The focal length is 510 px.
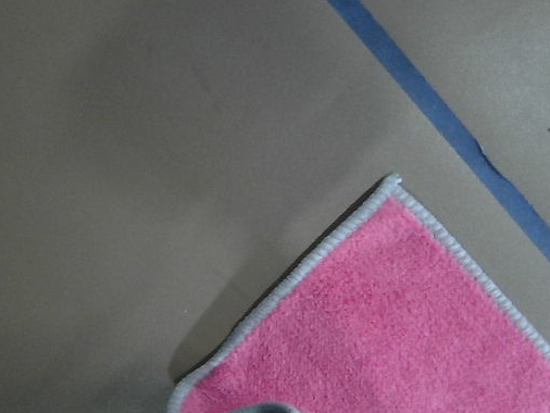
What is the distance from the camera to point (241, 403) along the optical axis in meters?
0.225

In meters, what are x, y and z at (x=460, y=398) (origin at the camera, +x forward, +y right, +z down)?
(0.240, 0.087, 0.090)

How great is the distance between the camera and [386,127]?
0.716 ft

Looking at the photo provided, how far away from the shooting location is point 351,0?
0.685 ft

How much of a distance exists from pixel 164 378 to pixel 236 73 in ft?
0.443

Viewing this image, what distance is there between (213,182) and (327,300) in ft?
0.238

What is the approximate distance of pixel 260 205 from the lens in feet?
0.709

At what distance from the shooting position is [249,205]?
0.215 m

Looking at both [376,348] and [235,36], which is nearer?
[235,36]

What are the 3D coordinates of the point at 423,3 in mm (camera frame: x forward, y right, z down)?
(213, 62, -85)

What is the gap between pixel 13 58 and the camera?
0.638 ft

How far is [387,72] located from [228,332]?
0.131 m

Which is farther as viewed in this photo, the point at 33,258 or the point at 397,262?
the point at 397,262

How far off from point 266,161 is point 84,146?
75 millimetres

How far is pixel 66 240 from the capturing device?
0.207 meters

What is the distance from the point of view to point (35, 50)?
0.195m

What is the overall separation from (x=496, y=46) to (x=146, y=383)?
8.29 inches

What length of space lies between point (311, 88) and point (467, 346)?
138 millimetres

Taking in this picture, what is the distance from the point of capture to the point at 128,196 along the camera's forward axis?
20.8 cm

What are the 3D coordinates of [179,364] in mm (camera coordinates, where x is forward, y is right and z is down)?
(221, -42, 69)
